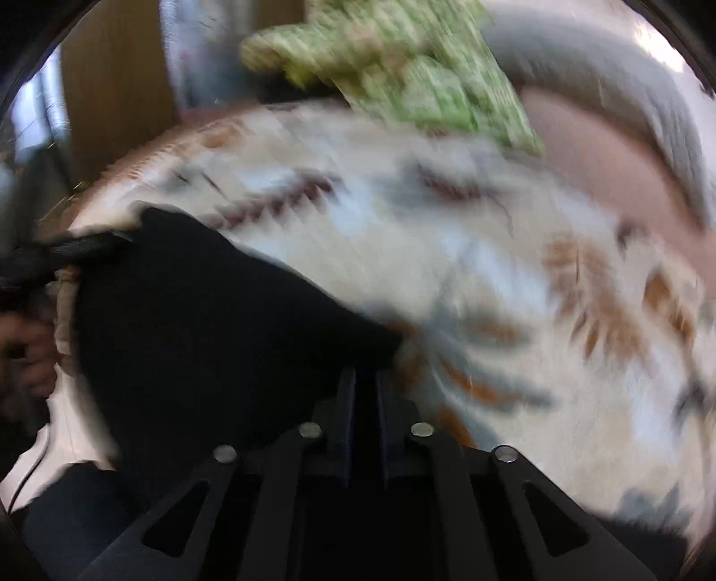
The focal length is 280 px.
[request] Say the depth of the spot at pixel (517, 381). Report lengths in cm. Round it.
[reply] 12 cm
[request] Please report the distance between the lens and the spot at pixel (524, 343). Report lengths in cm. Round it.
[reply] 13 cm
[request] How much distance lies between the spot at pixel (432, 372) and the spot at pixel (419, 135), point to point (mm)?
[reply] 316 mm
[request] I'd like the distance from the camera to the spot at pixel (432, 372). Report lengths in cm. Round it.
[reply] 13 cm
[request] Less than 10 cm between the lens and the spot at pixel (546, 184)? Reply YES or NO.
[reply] NO
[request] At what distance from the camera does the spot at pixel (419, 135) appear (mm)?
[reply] 306 mm
